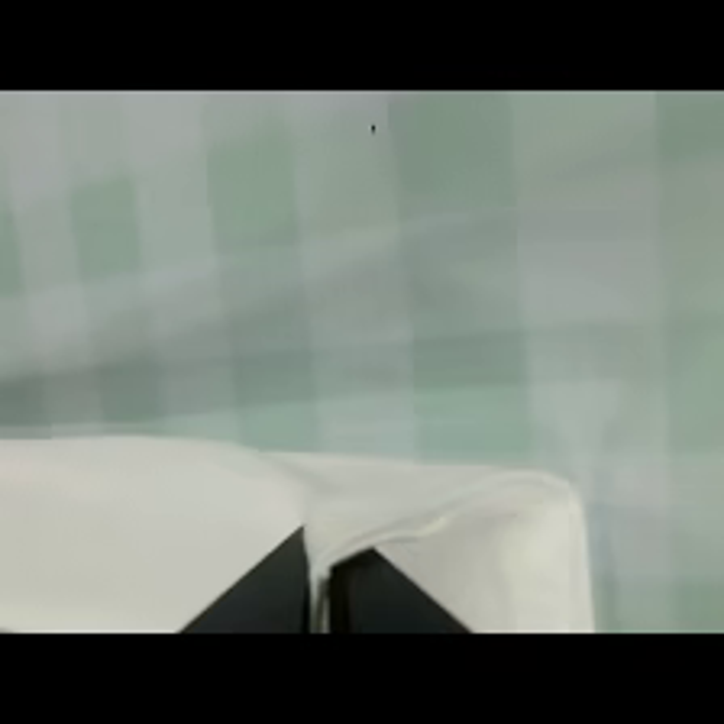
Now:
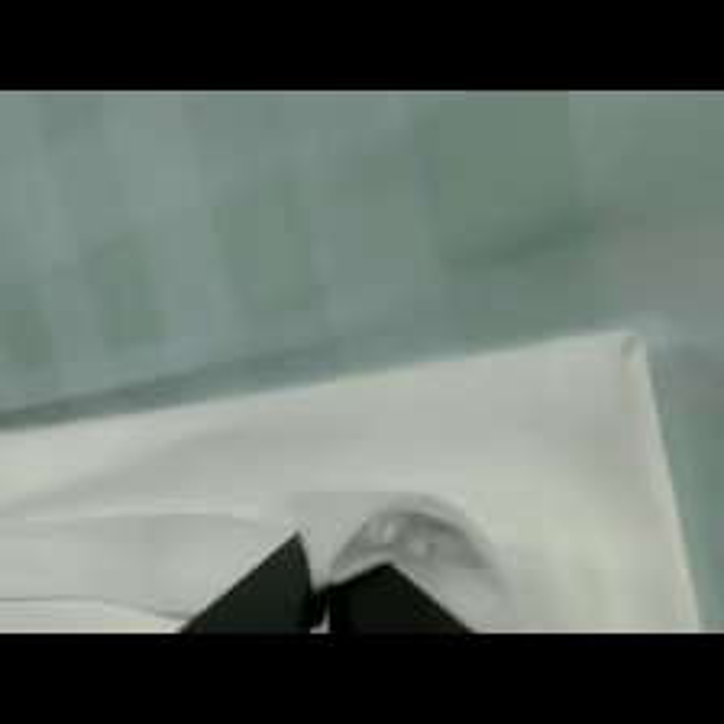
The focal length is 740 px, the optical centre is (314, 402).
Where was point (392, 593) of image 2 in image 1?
on the gripper
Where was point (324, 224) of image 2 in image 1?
[326, 388]
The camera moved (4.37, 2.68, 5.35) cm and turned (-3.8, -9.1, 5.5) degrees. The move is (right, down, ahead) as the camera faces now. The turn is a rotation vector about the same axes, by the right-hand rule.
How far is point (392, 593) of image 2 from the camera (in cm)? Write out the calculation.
In image 1: it moves with the camera, so can't triangulate
Depth ≈ 14.9 cm
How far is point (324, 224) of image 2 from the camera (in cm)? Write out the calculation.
In image 1: (326, 388)
Lens distortion: small
Without the rotation = (326, 388) rotated by (3.8, 9.1, -5.5) degrees = (441, 331)
Disparity in x = 441 - 324 = 117 px
Pixels from centre = 441 - 314 = 127 px
Depth = (focal length * move right - pixels from centre * move ahead) / disparity = (740 * 4.37 - 127 * 5.35) / 117 = (3233.8 - 679.45) / 117 = 2554.35 / 117 = 21.8 cm
